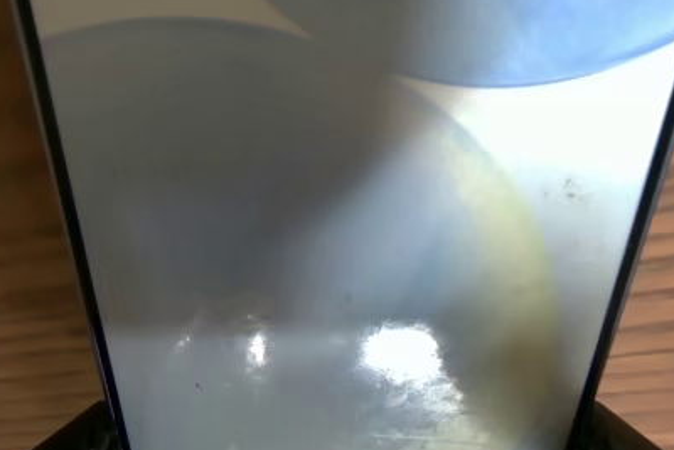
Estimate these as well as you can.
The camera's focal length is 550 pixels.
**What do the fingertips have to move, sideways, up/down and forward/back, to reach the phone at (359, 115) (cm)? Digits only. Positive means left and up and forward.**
-0.5, 5.7, -0.5

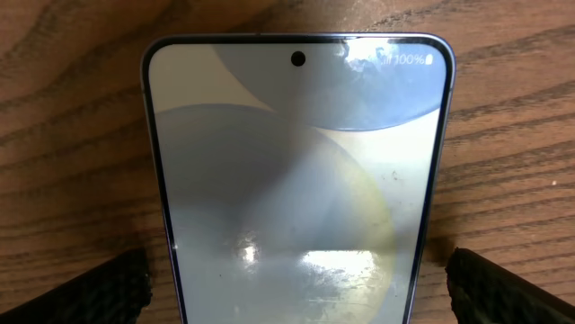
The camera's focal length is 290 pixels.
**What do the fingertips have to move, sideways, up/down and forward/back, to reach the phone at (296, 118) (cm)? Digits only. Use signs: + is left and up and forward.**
-0.3, 5.0, 0.1

